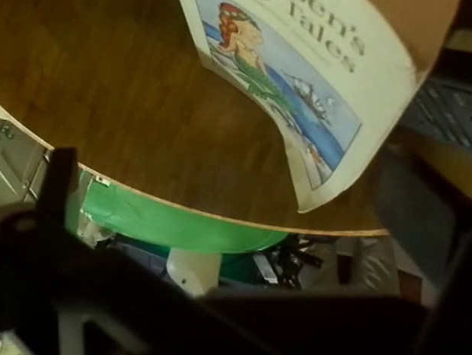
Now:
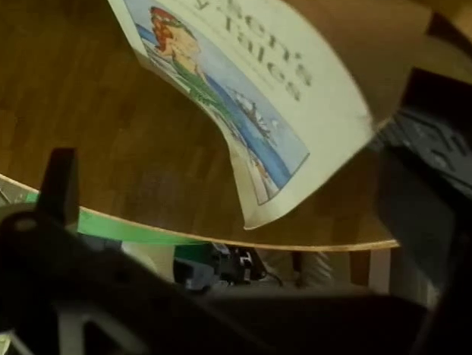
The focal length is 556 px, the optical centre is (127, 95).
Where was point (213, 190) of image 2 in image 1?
[269, 180]
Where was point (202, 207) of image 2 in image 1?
[258, 195]
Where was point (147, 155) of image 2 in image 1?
[207, 148]
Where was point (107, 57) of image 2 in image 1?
[172, 58]
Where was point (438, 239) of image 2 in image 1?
on the gripper
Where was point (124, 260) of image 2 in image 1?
on the gripper
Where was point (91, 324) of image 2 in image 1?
on the gripper
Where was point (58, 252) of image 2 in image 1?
on the gripper
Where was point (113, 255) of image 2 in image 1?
on the gripper
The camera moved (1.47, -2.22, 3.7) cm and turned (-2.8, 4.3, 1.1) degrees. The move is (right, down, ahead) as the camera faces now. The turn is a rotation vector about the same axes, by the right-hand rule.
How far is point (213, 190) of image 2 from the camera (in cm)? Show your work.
Match in image 1: (269, 180)
Lens distortion: small
With the camera's turn undone = (269, 180) rotated by (2.8, -4.3, -1.1) degrees = (226, 149)
Parallax in y = 149 - 190 = -41 px
Pixels from centre = 149 - 95 = 54 px
Depth = (focal length * move down - pixels from centre * move ahead) / parallax = (556 * (-2.22) - 54 * 3.7) / (-41) = (-1234.32 - 199.8) / (-41) = -1434.12 / (-41) = 35.0 cm
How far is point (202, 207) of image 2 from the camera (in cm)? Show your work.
Match in image 1: (258, 195)
Lens distortion: small
With the camera's turn undone = (258, 195) rotated by (2.8, -4.3, -1.1) degrees = (215, 164)
Parallax in y = 164 - 207 = -43 px
Pixels from centre = 164 - 95 = 69 px
Depth = (focal length * move down - pixels from centre * move ahead) / parallax = (556 * (-2.22) - 69 * 3.7) / (-43) = (-1234.32 - 255.3) / (-43) = -1489.62 / (-43) = 34.6 cm
